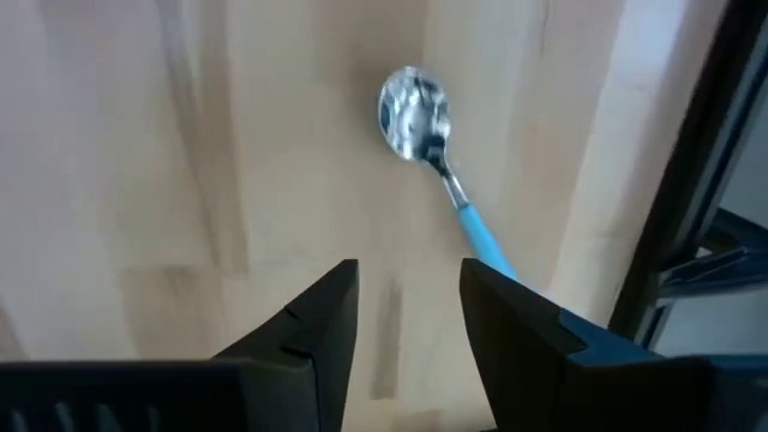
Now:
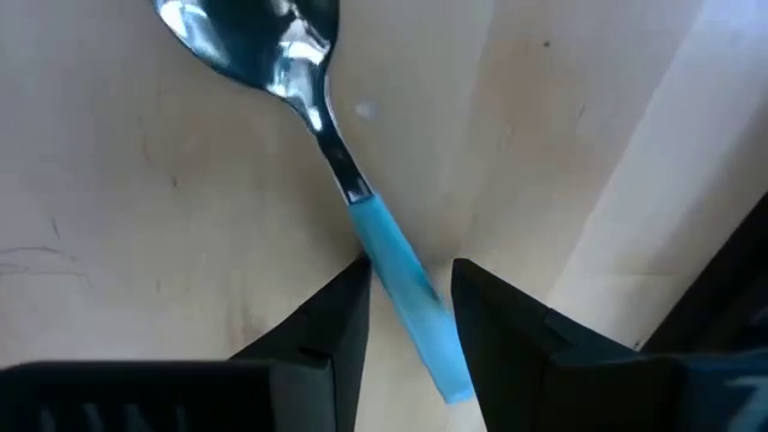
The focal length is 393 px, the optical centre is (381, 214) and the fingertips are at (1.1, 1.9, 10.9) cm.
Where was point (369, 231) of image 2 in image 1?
[468, 226]
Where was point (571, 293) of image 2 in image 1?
[570, 255]
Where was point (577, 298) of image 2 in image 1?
[574, 258]
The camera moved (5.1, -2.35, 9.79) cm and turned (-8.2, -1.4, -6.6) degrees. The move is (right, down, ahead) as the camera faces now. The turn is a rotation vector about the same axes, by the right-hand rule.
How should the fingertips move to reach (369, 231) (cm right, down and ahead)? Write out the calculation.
In image 1: (468, 226)
Lens distortion: small
Corrected for the turn = (468, 226) rotated by (8.2, 1.4, 6.6) degrees = (480, 180)
Parallax in x = 480 − 369 = 111 px
Pixels from centre = 480 − 381 = 99 px
Depth = (focal length × move right − pixels from centre × move ahead) / parallax = (393 × 5.1 − 99 × 9.79) / 111 = (2004.3 − 969.21) / 111 = 1035.09 / 111 = 9.3 cm
Right of the camera = (x − centre x) × depth / focal length = (369 − 381) × 9.3 / 393 = -0.3 cm
Down from the camera = (y − centre y) × depth / focal length = (231 − 214) × 9.3 / 393 = 0.4 cm
Offset = (right, down, depth) − fingertips = (-0.3, 0.4, 9.3) − (1.1, 1.9, 10.9) = (-1.4, -1.5, -1.6) cm
Would the fingertips close on that exact spot? no
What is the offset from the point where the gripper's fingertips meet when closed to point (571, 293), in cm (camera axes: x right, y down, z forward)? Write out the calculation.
In image 1: (570, 255)
Lens distortion: small
Corrected for the turn = (570, 255) rotated by (8.2, 1.4, 6.6) degrees = (577, 221)
Parallax in y = 221 − 293 = -72 px
Pixels from centre = 221 − 214 = 7 px
Depth = (focal length × move down − pixels from centre × move ahead) / parallax = (393 × (-2.35) − 7 × 9.79) / (-72) = (-923.55 − 68.53) / (-72) = -992.08 / (-72) = 13.8 cm
Right of the camera = (x − centre x) × depth / focal length = (571 − 381) × 13.8 / 393 = 6.7 cm
Down from the camera = (y − centre y) × depth / focal length = (293 − 214) × 13.8 / 393 = 2.8 cm
Offset = (right, down, depth) − fingertips = (6.7, 2.8, 13.8) − (1.1, 1.9, 10.9) = (5.6, 0.9, 2.9) cm
Would the fingertips close on that exact spot? no
